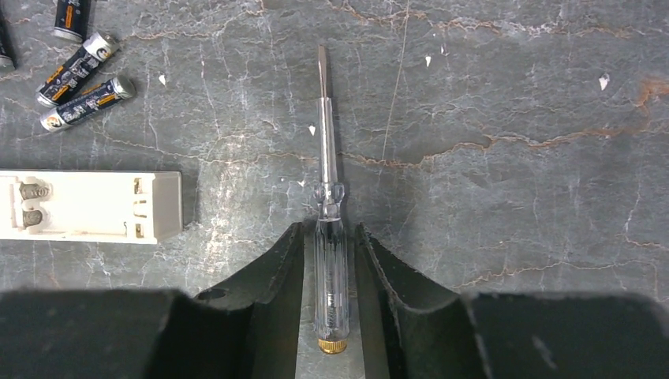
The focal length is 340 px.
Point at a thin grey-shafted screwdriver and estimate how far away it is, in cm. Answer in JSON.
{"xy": [330, 321], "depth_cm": 15.1}
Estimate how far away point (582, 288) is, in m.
0.15
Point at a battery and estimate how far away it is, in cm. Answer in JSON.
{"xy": [57, 91], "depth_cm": 14.9}
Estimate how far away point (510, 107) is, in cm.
14.4
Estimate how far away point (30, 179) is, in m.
0.14
